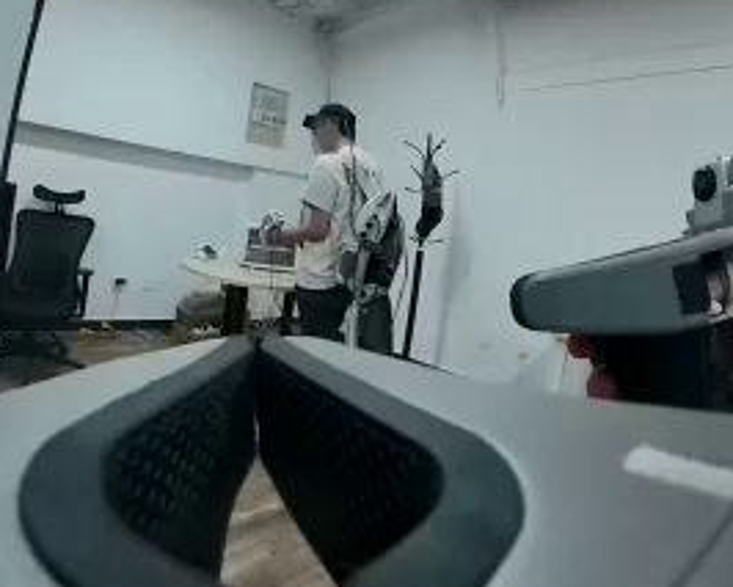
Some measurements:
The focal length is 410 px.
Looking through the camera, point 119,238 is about 275.7 centimeters away.
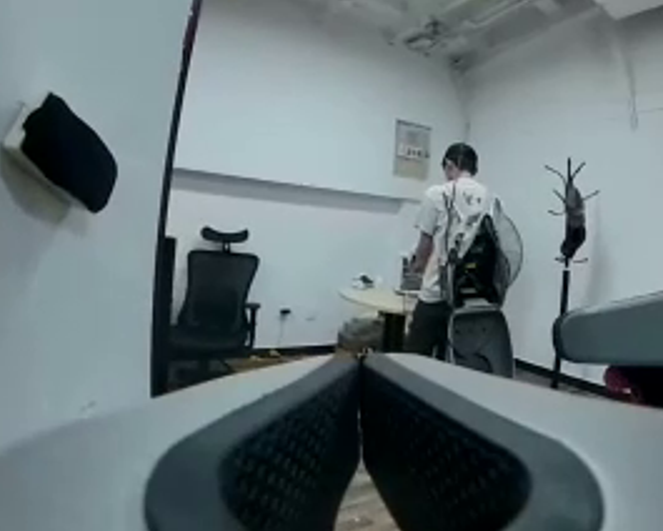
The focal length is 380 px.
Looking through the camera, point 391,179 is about 348.1 centimeters away.
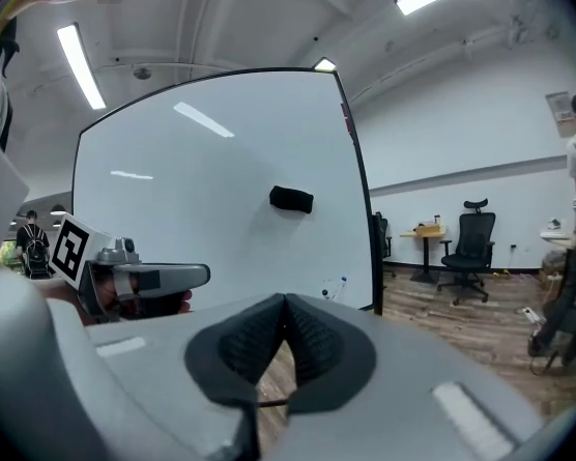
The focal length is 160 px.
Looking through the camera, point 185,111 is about 37.7 centimeters away.
